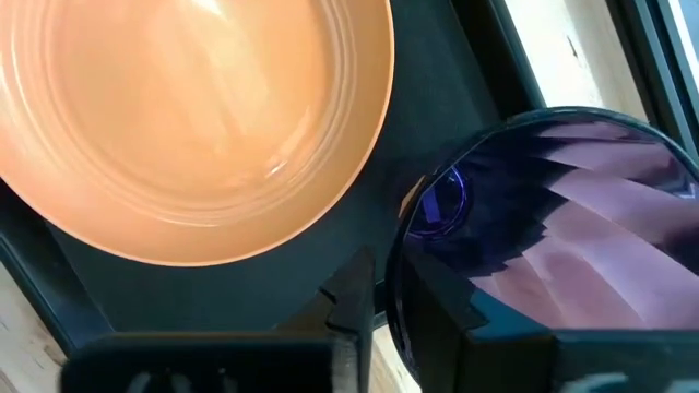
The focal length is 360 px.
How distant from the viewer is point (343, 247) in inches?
9.94

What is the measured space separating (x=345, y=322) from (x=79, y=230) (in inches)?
8.89

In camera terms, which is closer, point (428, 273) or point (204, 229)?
point (428, 273)

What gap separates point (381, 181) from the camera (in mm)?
247

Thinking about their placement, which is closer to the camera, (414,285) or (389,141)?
(414,285)

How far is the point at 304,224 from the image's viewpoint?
0.213 m

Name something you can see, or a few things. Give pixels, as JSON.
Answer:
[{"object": "cup", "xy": [546, 218]}]

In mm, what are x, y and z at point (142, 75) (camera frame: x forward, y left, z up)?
(231, 140, 80)

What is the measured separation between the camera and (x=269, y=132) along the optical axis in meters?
0.238

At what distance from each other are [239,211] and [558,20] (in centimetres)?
25.1

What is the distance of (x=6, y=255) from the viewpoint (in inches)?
9.11

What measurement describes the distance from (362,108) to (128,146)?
0.160m

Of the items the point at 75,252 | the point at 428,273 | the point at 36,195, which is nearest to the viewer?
the point at 428,273

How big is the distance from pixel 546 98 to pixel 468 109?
0.056 meters

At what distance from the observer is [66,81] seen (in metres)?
0.230

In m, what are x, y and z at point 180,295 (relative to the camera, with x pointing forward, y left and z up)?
(0.255, 0.126, -0.071)

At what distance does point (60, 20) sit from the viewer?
22.4cm

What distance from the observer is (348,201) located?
24.8 cm
